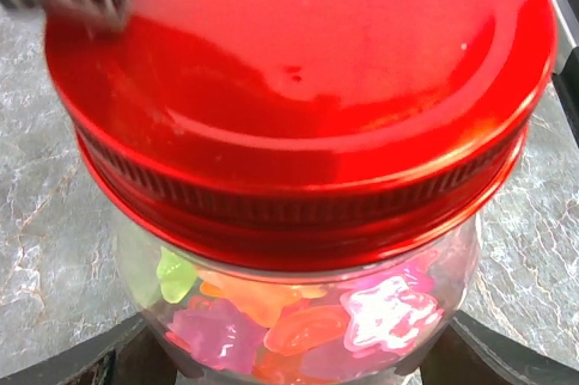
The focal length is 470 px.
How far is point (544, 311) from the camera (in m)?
0.18
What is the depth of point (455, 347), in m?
0.11
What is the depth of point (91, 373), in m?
0.08
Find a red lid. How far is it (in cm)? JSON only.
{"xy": [305, 114], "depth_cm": 4.7}
